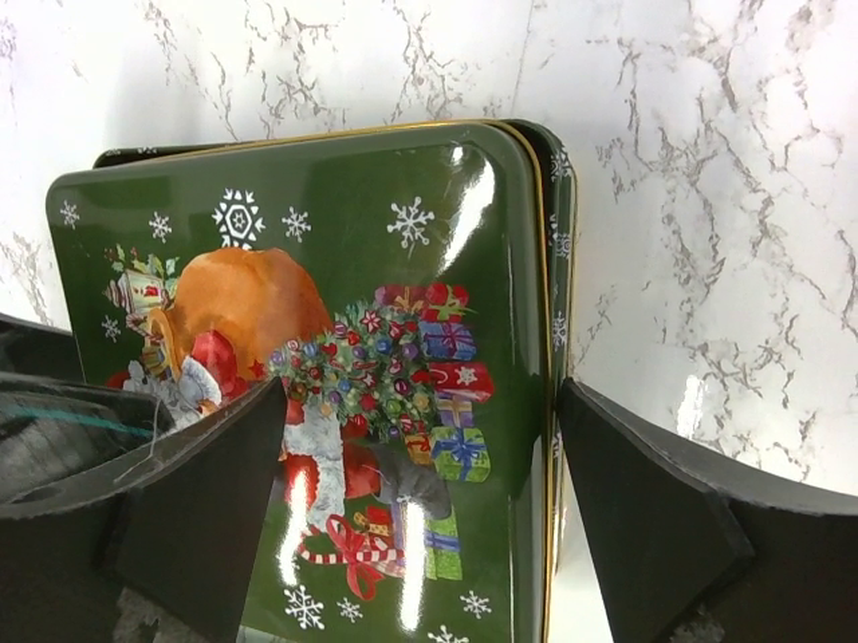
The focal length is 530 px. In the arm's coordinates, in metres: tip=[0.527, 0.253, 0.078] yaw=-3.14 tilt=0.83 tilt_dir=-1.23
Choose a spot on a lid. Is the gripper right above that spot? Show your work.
Lid: pixel (362, 268)
Going straight down, the gripper lands at: (419, 395)
Error right in the picture ~ -0.012 m
Error up in the picture ~ 0.036 m
Picture right, in the arm's axes = (cos(yaw), sin(yaw)) = (cos(-3.14), sin(-3.14)) = (-1.000, -0.002)
Picture up, in the arm's axes = (-sin(yaw), cos(yaw)) = (0.002, -1.000)
Move = error right * picture right + error up * picture up = -0.012 * (-1.000, -0.002) + 0.036 * (0.002, -1.000) = (0.012, -0.036) m
Target = tip + move = (0.527, 0.253) + (0.012, -0.036) = (0.539, 0.217) m
Length of the move = sqrt(0.012**2 + (-0.036)**2) = 0.038 m
Lined up (within 0.02 m)? 0.038 >= 0.02, so no
